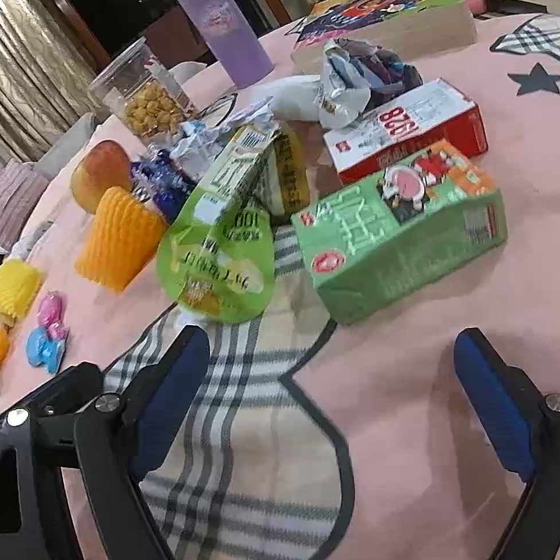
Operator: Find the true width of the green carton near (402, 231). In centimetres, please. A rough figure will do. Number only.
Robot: 6
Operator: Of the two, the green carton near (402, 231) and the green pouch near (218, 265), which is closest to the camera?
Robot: green carton
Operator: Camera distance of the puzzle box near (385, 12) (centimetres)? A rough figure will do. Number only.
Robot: 29
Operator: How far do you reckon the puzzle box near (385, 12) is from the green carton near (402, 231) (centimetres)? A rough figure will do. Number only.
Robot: 27
